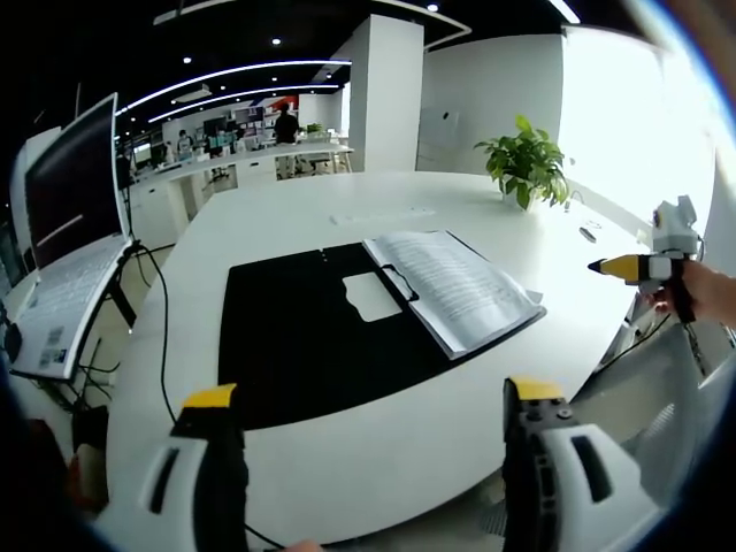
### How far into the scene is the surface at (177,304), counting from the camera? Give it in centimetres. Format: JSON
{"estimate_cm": 32.2}

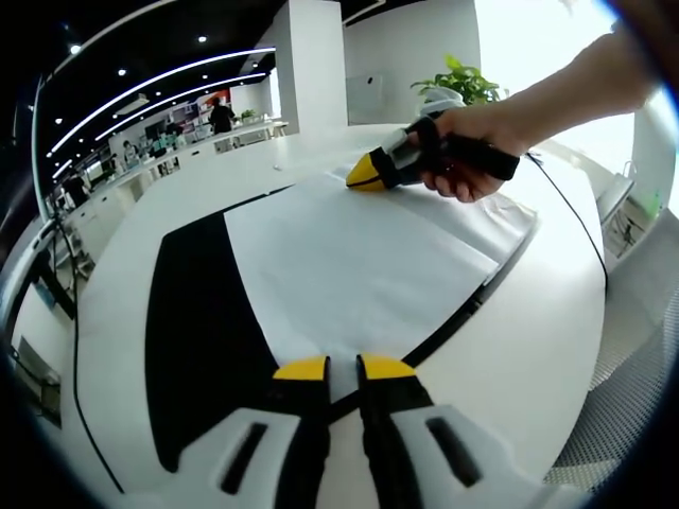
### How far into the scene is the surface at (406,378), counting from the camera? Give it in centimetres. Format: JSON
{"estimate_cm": 8.1}

